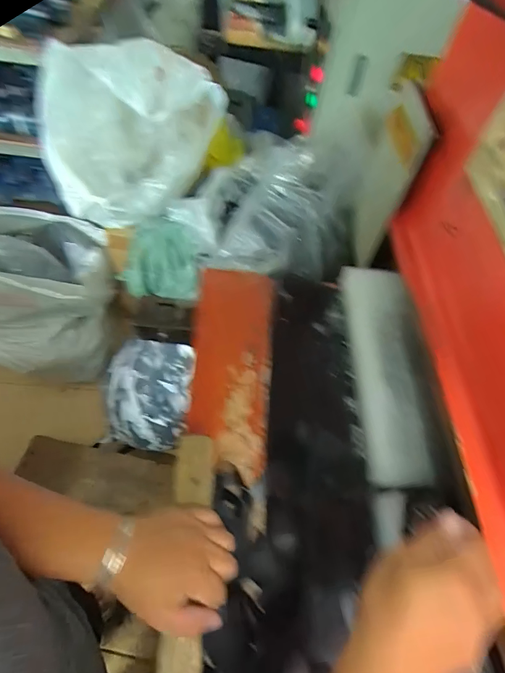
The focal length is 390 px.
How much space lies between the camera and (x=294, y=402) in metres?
0.540

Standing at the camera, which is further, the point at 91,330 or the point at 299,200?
the point at 91,330

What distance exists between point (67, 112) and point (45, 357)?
0.792m

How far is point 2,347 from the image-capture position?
4.315ft

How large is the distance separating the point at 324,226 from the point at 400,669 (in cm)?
68.6

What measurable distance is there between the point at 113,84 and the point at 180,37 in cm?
146.8

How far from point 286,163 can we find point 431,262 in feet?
1.481

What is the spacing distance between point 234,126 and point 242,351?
1.016 meters

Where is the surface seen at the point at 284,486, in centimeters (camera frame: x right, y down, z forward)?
(4.0, 18.3, 47.5)

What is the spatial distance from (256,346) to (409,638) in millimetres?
380

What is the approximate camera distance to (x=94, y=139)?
1064 millimetres

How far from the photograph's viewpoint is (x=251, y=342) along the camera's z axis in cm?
57.9

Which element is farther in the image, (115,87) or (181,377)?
(181,377)

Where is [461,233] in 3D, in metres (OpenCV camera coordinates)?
(0.274, -0.135, 0.510)

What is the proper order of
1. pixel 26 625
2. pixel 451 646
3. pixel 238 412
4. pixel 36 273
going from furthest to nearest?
pixel 36 273, pixel 238 412, pixel 451 646, pixel 26 625

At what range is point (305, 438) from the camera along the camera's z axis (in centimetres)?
51.3

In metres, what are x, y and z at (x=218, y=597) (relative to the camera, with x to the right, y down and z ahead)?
(-0.031, 0.239, 0.357)

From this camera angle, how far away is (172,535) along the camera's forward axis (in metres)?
0.363

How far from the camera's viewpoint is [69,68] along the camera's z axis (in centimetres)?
88.5

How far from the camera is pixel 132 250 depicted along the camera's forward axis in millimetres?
1363

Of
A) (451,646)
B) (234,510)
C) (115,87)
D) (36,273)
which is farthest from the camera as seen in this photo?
(36,273)

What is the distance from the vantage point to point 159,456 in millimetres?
1372

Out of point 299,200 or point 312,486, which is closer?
point 312,486
